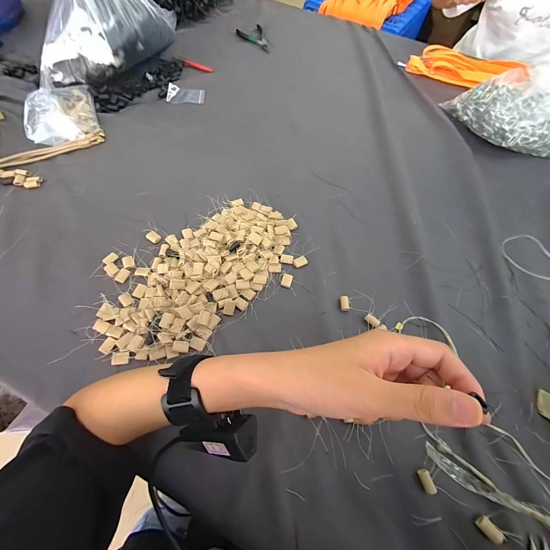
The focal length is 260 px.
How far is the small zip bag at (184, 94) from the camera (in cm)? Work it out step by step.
Edge pixels: (166, 92), (204, 100)
Real size ≈ 9.1 cm
Apparent size = √((204 - 166)² + (100 - 92)²) = 39 px
Distance from the camera = focal length × real size / apparent size = 260 × 9.1 / 39 = 60.7 cm
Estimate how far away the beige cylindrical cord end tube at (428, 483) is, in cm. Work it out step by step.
Edge pixels: (421, 468), (432, 495)
Real size ≈ 3.2 cm
Apparent size = √((432 - 421)² + (495 - 468)²) = 29 px
Distance from the camera = focal length × real size / apparent size = 260 × 3.2 / 29 = 28.7 cm
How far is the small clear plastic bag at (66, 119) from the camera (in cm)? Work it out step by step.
Edge pixels: (23, 125), (100, 125)
Real size ≈ 15.5 cm
Apparent size = 100 - 23 = 77 px
Distance from the camera = focal length × real size / apparent size = 260 × 15.5 / 77 = 52.3 cm
